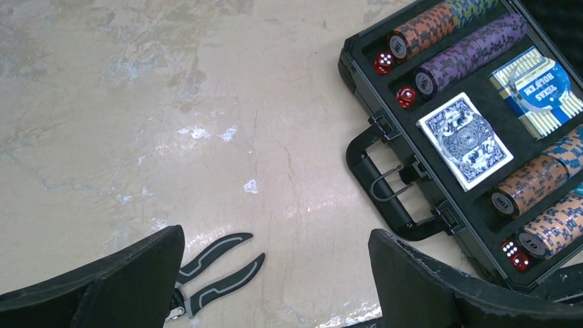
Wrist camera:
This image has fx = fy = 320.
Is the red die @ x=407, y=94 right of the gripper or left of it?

Right

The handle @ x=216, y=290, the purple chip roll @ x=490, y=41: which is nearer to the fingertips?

The handle

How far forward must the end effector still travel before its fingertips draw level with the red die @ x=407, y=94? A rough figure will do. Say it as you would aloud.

Two hundred thirty-one millimetres

